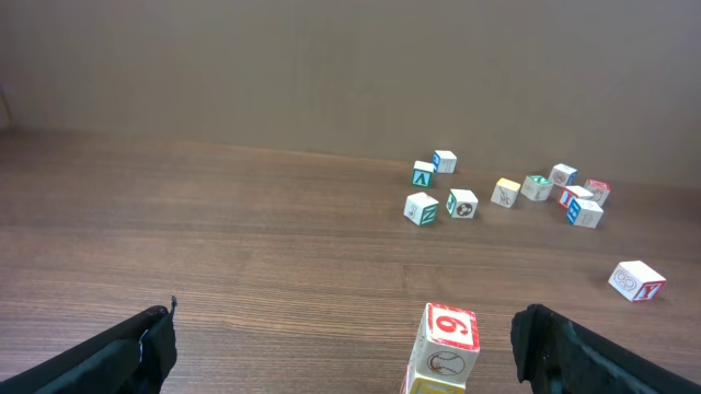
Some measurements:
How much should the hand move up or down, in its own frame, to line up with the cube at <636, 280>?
You'd move 16.8 centimetres down.
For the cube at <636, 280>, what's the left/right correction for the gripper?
Should be 30.0 centimetres to the right.
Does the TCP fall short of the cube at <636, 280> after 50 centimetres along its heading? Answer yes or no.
no
